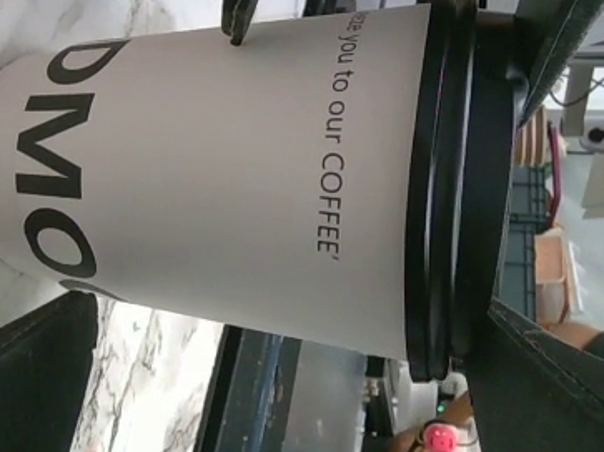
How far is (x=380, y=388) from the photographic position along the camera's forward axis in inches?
35.66

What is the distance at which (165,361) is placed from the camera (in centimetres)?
26.5

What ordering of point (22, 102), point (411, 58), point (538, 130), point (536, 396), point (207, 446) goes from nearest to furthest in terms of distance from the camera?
point (536, 396)
point (411, 58)
point (22, 102)
point (207, 446)
point (538, 130)

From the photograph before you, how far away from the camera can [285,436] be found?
0.461m

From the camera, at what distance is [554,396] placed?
9.2cm

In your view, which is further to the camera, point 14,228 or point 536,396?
point 14,228

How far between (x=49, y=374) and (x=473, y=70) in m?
0.097

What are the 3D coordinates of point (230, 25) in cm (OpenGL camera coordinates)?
(-1.4, 4.0, -12.9)

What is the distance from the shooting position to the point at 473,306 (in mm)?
122

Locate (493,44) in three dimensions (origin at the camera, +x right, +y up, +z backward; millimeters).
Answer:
(36, 34, -123)

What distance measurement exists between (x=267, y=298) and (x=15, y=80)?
8.2cm

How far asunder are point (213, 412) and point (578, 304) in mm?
2407

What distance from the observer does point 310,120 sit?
4.81 inches

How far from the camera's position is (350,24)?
134 millimetres

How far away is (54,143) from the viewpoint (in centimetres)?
14.3

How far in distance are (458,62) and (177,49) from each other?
6.4 centimetres

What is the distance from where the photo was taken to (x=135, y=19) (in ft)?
0.740

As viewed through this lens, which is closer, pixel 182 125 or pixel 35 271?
pixel 182 125

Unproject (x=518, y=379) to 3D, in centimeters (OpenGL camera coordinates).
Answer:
(3.6, -2.5, -10.8)

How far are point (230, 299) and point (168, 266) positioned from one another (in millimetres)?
15

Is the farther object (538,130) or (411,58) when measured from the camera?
(538,130)

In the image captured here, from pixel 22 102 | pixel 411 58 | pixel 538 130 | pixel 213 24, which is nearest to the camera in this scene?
pixel 411 58

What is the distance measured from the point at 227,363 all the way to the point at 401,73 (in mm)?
258
